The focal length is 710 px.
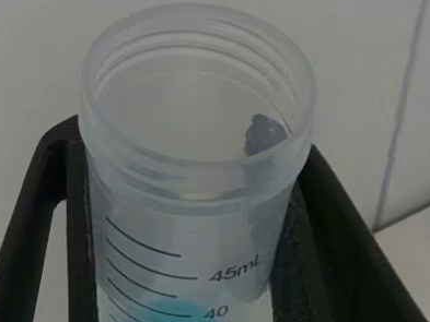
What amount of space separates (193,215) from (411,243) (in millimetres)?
476

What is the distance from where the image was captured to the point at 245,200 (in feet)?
0.34

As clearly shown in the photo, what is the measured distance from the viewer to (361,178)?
1.721ft

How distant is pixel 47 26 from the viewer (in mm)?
312

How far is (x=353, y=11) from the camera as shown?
0.42 m

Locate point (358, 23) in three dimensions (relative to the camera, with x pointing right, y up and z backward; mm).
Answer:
(83, 81, -431)

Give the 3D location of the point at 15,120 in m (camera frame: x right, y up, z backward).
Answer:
(-0.096, 0.019, -0.329)

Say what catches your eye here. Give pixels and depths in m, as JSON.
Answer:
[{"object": "tube", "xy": [183, 263], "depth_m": 0.109}]

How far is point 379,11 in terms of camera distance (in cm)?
43.8

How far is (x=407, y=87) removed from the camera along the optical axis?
1.621 ft

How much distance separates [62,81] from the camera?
33.3 centimetres

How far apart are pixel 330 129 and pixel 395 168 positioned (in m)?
0.10

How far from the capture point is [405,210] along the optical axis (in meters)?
0.58

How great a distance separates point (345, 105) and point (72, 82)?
0.20m
